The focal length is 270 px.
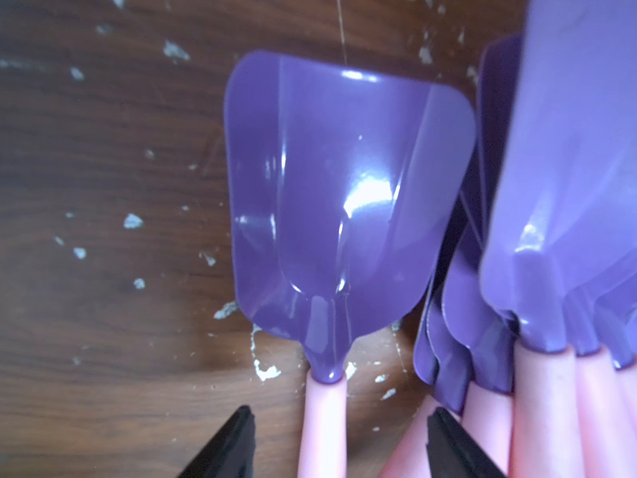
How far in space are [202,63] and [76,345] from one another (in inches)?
3.96

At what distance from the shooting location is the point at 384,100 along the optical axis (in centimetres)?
8.6

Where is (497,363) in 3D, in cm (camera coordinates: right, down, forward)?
(7.0, 4.5, 9.7)

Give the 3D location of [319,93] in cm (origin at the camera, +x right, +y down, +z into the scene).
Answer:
(0.1, -4.2, 8.5)

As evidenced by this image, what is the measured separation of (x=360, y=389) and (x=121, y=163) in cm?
13.1

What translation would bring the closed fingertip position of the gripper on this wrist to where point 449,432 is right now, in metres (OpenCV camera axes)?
(0.030, -0.003, -0.021)

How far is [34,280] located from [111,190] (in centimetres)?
3.8

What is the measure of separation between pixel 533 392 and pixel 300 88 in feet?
0.40

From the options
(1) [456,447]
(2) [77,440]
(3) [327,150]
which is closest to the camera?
(1) [456,447]

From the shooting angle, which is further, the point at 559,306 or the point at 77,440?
the point at 77,440

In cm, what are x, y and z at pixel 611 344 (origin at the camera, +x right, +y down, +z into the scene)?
(11.4, 3.8, 9.4)

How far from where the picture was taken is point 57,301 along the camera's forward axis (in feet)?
0.32

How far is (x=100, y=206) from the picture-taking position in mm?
90

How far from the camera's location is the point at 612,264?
0.286ft

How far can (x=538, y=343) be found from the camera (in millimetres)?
84

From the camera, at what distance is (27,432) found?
108 millimetres

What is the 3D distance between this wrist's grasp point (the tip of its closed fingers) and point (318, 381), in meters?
0.01

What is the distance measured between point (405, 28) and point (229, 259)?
0.312 feet

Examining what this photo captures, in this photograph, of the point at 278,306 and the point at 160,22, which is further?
the point at 278,306

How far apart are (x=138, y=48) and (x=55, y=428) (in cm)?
13.3

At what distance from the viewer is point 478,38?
0.302ft

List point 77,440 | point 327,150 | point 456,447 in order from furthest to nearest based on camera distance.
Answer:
1. point 77,440
2. point 327,150
3. point 456,447

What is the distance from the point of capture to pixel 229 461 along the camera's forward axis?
2.79 inches

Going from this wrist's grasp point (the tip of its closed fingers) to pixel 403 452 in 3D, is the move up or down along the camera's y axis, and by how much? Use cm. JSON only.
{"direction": "down", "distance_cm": 3.7}

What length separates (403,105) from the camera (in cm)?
8.7

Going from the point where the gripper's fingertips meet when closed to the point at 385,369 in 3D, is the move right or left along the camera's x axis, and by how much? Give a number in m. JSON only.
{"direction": "right", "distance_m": 0.027}

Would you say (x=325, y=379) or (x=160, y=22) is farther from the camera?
(x=325, y=379)
